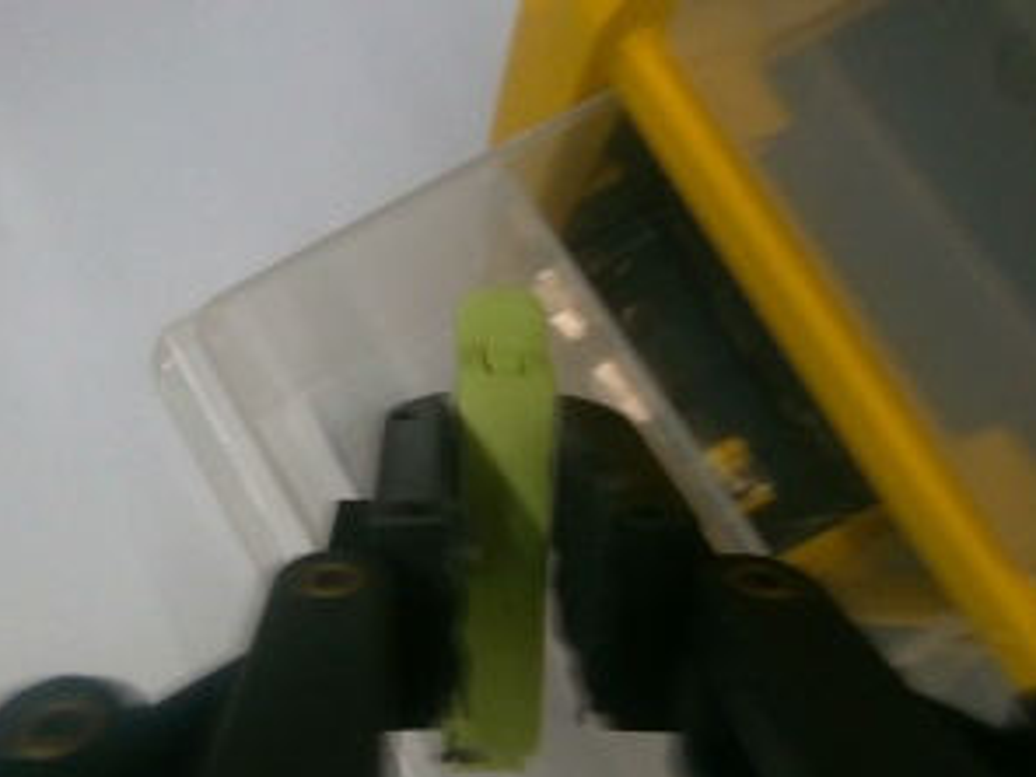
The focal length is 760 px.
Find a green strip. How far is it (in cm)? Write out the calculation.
Location: (502, 526)
Edge pixels: (495, 768), (508, 289)
Size in pixels = √((508 − 495)² + (768 − 289)²) = 479 px
Physical size ≈ 5.6 cm
Depth = focal length × physical size ÷ size in pixels = 760 × 5.6 ÷ 479 = 8.9 cm
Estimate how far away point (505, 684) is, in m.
0.088
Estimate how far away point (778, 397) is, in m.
0.222
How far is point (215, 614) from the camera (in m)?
0.225
